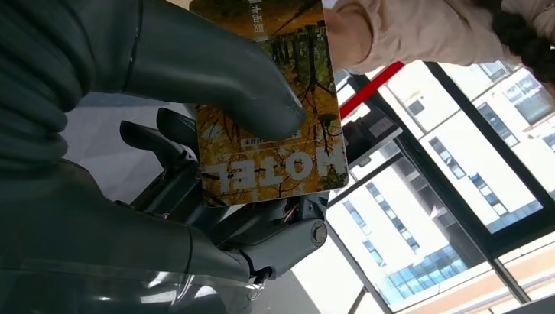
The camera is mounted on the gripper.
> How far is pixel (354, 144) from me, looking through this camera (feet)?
3.4 ft
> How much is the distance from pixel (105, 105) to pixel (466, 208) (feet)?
10.4 ft
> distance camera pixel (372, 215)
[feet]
12.7 ft
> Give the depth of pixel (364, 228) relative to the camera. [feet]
12.8 ft
